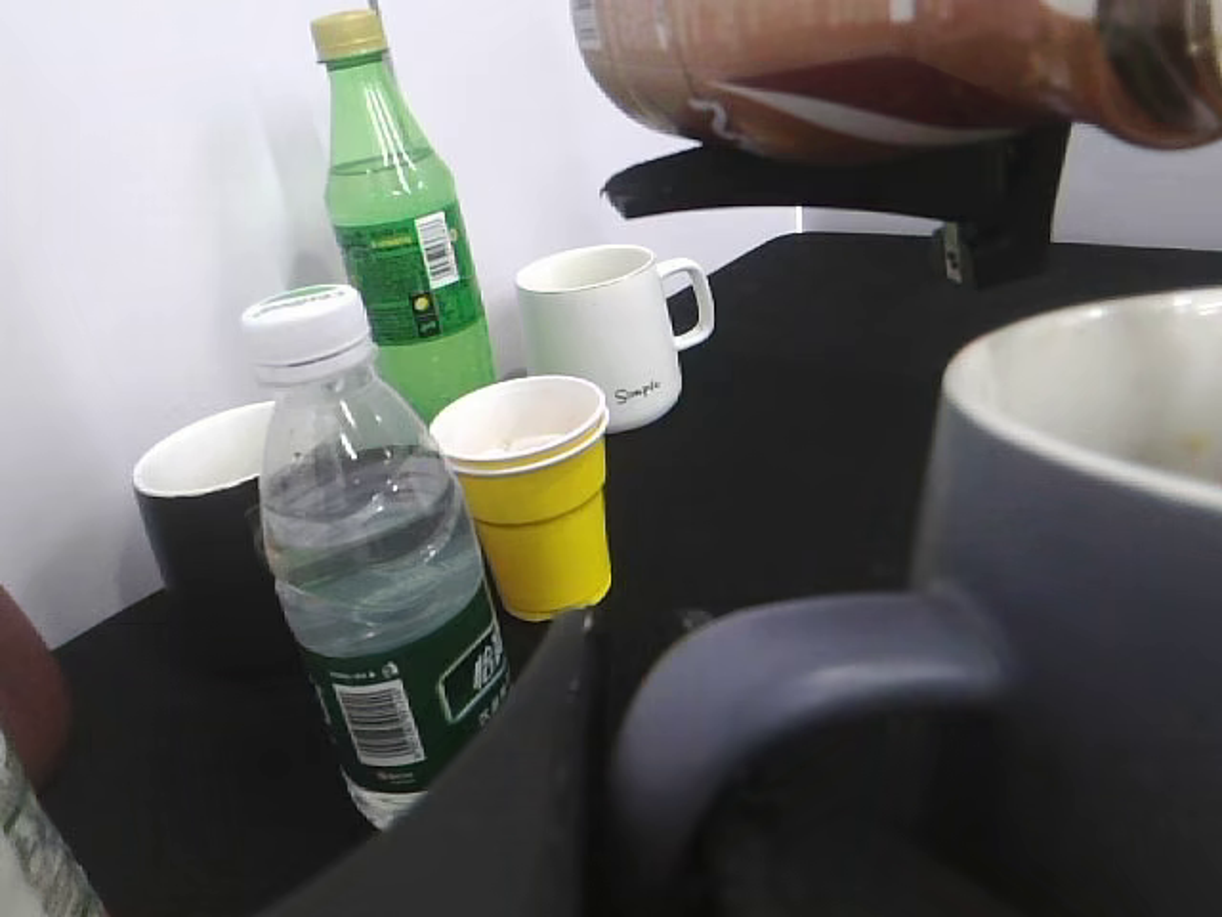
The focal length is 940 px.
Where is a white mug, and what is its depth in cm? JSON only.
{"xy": [596, 319], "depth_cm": 50.8}
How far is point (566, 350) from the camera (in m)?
0.519
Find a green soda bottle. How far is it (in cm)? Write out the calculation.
Pixel: (392, 201)
Edge pixels: (335, 229), (455, 199)
Size in the image = √((455 − 335)² + (229 − 199)²) = 124 px
Physical size ≈ 5.7 cm
Depth = focal length × physical size ÷ size in the image = 940 × 5.7 ÷ 124 = 43.2 cm
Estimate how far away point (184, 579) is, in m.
0.367
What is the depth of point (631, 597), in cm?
38.5
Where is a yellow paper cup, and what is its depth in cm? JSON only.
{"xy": [527, 463], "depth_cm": 34.7}
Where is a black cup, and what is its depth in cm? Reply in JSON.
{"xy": [197, 554], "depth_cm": 35.9}
